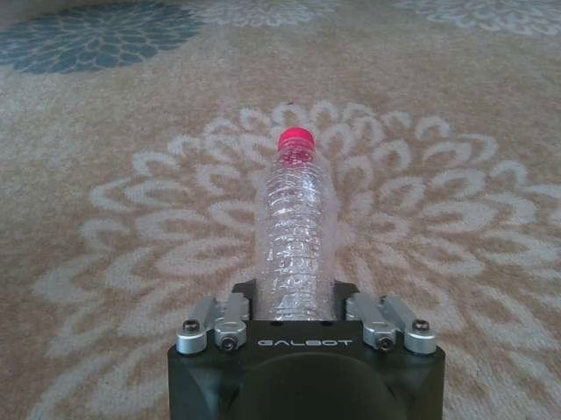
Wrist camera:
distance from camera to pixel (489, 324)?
Maybe 226 mm.
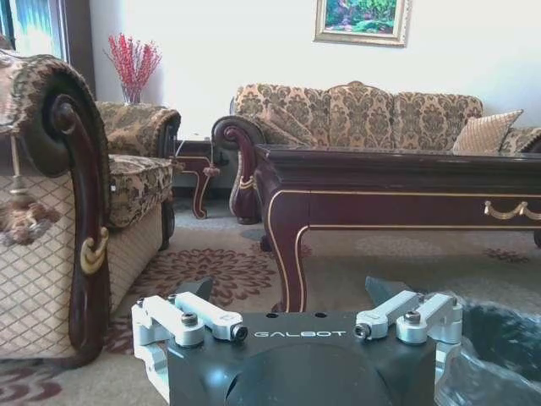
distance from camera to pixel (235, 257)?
Maybe 1527 mm.
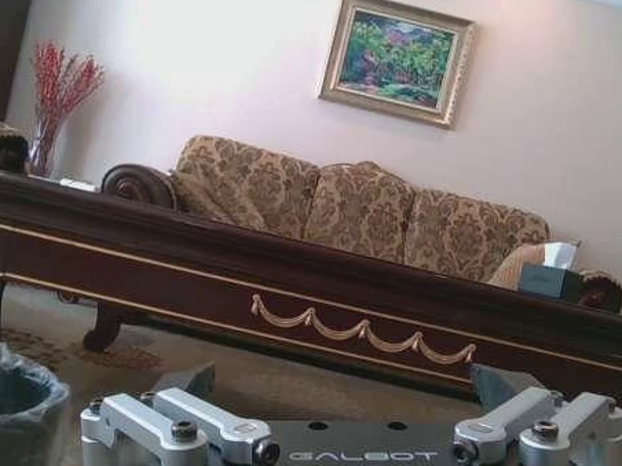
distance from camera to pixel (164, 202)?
Maybe 2272 mm.
